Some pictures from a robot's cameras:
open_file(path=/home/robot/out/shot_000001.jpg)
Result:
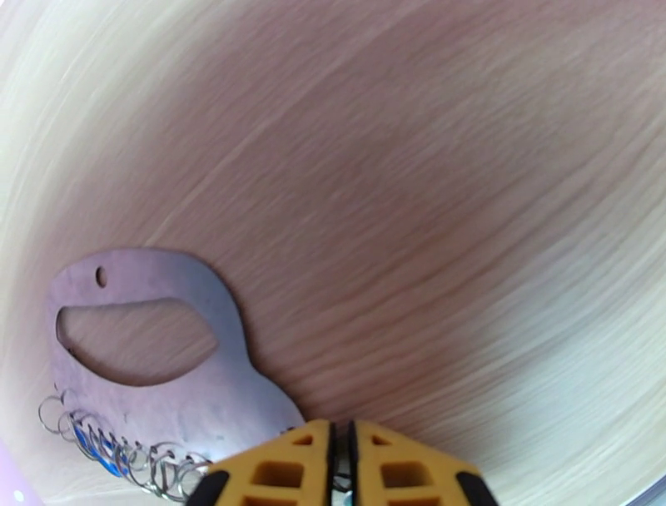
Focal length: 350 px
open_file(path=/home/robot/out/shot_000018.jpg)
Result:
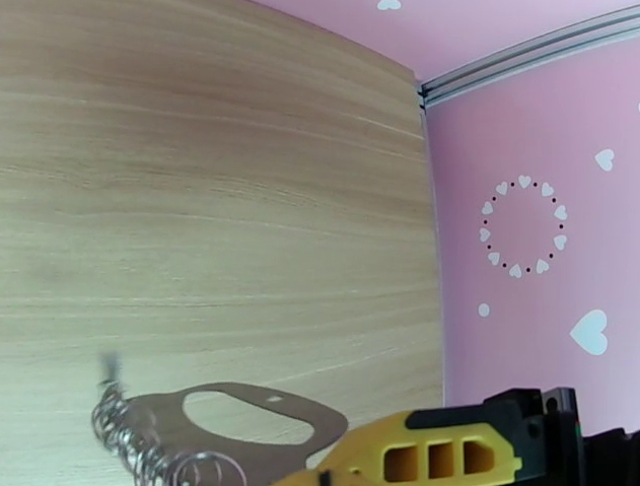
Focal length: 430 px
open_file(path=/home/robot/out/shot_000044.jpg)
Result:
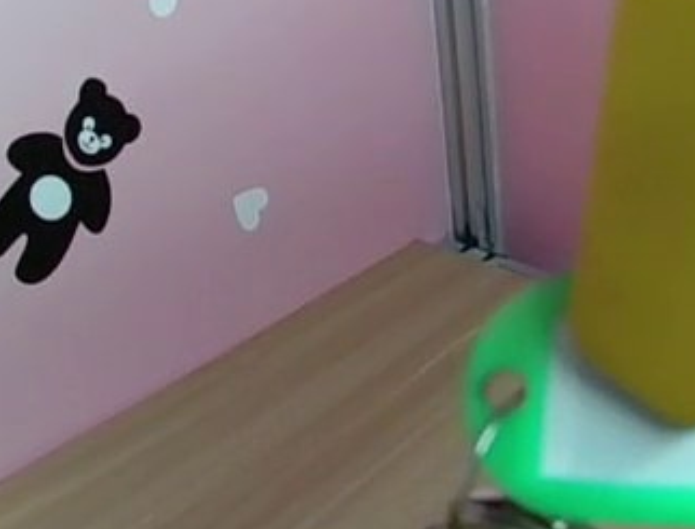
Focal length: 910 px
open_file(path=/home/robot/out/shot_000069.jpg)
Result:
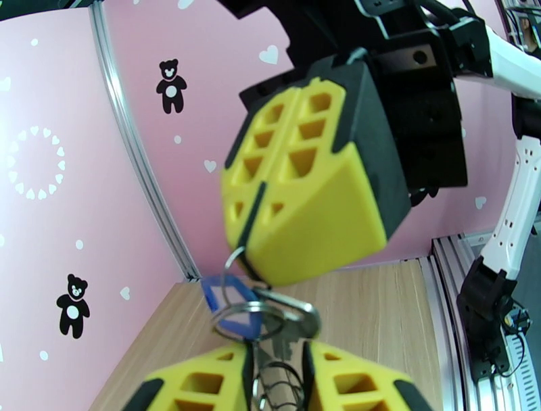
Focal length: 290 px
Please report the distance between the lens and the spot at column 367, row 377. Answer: About 6.7cm.
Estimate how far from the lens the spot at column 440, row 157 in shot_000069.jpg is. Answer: About 10.5cm.
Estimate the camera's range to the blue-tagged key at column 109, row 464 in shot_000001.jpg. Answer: About 12.1cm.
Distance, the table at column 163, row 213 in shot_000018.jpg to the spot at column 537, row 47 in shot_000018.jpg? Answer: About 65.8cm.
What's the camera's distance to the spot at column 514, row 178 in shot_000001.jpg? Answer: About 7.1cm.
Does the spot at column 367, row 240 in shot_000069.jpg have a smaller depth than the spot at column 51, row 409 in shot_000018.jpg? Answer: Yes.
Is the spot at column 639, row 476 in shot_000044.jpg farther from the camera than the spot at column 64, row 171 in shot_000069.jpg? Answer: No.
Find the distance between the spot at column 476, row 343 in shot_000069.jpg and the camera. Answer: About 33.7cm.
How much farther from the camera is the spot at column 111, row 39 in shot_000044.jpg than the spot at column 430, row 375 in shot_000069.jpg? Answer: 28.0cm.
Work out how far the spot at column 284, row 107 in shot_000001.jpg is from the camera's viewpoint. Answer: About 8.1cm.
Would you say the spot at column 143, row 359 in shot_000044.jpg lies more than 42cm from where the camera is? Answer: Yes.
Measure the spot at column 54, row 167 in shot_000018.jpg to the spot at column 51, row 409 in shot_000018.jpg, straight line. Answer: About 22.8cm.
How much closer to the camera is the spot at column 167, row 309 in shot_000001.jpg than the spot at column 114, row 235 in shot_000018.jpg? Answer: 27.9cm.
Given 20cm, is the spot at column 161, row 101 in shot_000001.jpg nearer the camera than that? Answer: Yes.
